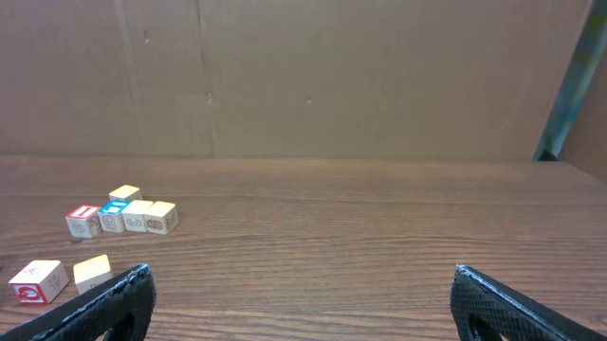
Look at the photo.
If I crop the image to keep only what lies right of the gripper, will the cube at pixel column 39, row 282 still be in the crop?
Answer: no
Is the whitish block at pixel column 91, row 270 lost if only the right half of the frame is kept?
Answer: yes
Which word, left or right, makes 'the cube at pixel column 39, row 282 is not to the ___ of the gripper' true from the camera's view?
Answer: right
For someone facing the lens head-on, which arm, left or right, could reach the whitish block at pixel column 91, row 270 without crossing their body?
Answer: right
